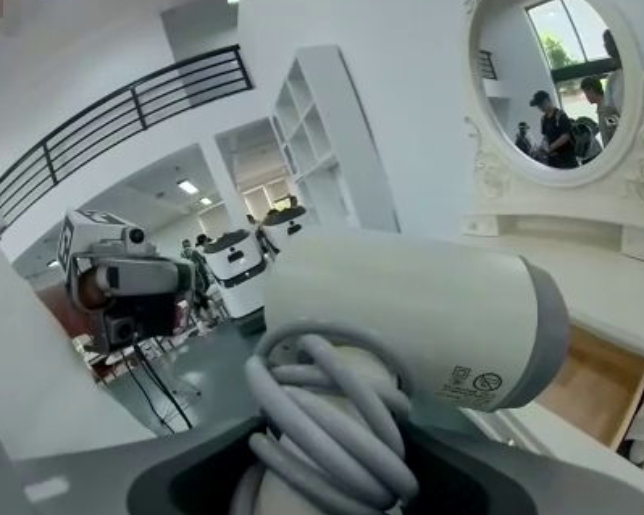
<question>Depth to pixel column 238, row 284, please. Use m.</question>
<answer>~2.57 metres</answer>
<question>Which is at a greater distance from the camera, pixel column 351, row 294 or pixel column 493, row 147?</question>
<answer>pixel column 493, row 147</answer>
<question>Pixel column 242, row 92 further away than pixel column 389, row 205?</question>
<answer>yes</answer>
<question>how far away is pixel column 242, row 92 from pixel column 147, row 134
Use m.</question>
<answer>~1.45 metres</answer>
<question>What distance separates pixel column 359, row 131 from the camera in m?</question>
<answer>~1.46 metres</answer>
